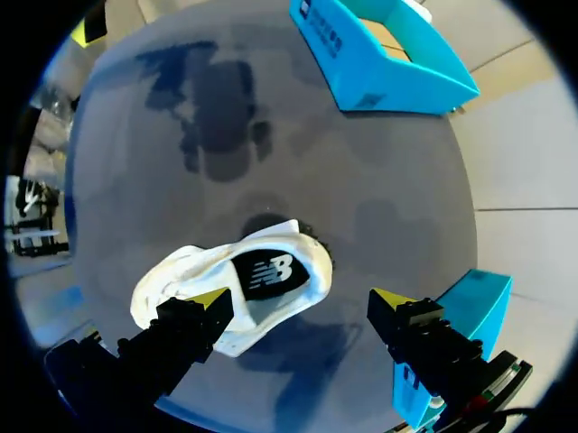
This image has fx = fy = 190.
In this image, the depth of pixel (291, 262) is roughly 21.2 cm.
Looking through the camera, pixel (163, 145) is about 22.0 cm away.
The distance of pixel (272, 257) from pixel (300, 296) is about 5.6 cm.
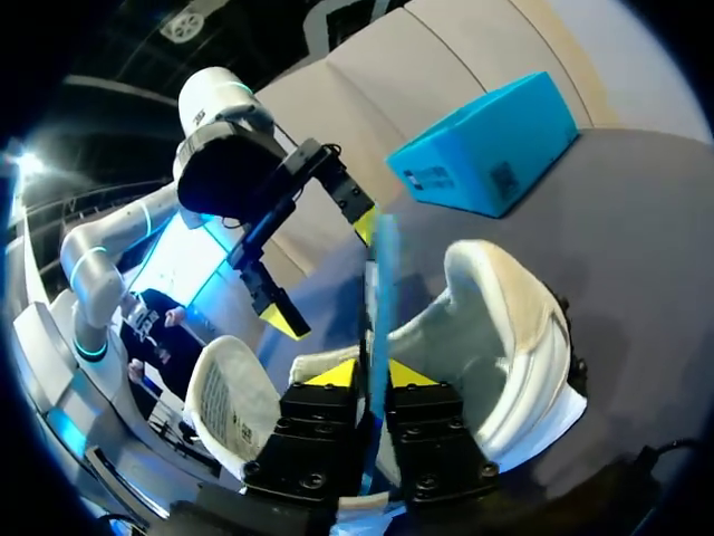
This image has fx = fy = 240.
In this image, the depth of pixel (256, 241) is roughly 18.2 cm.
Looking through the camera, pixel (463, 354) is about 12.5 cm away.
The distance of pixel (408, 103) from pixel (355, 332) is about 178.7 cm.
